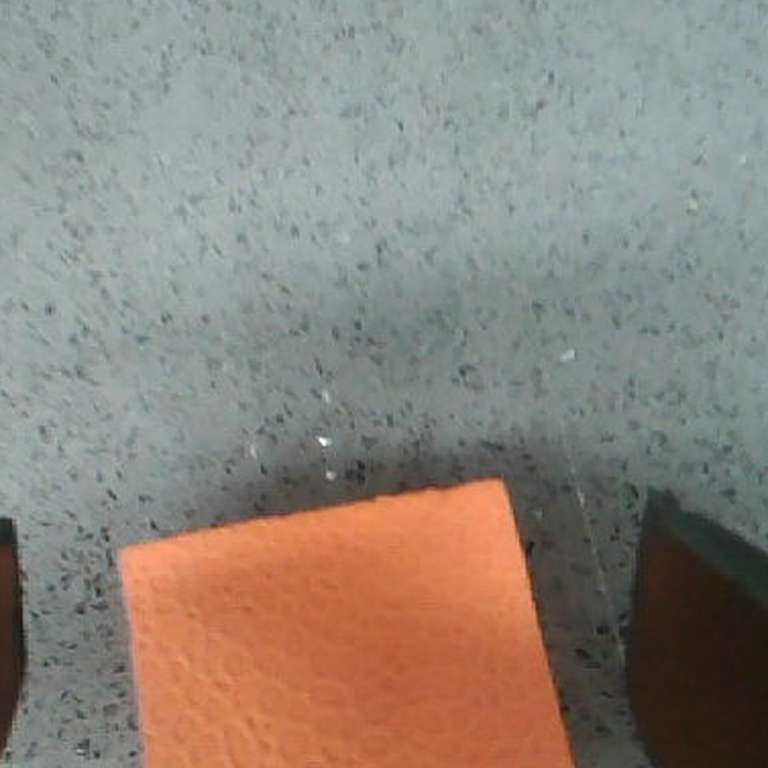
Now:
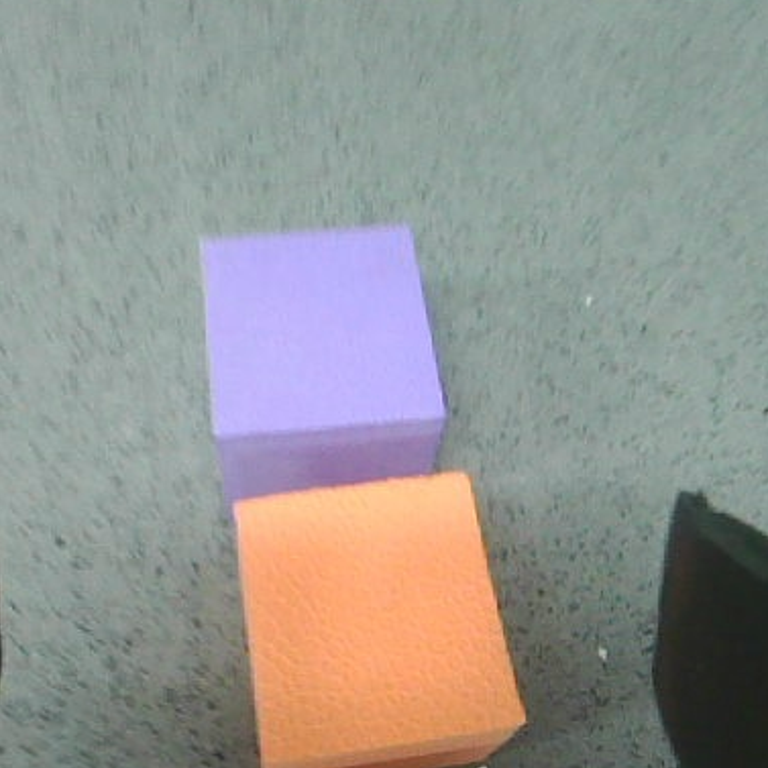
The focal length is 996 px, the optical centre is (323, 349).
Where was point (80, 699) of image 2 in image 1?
out of view
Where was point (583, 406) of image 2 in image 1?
out of view
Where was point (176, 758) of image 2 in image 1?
out of view
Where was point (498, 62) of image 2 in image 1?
out of view
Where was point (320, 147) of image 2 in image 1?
out of view
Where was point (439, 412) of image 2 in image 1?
out of view
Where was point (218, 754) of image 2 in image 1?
out of view
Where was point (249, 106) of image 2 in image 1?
out of view
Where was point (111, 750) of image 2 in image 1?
out of view
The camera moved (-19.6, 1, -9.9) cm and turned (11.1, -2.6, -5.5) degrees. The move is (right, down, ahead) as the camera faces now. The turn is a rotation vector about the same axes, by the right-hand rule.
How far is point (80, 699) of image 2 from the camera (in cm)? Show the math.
Same point in image 1: out of view, so can't triangulate
Estimated depth ~ 27.7 cm
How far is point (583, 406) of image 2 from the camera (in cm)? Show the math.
Same point in image 1: out of view, so can't triangulate
Estimated depth ~ 32.6 cm
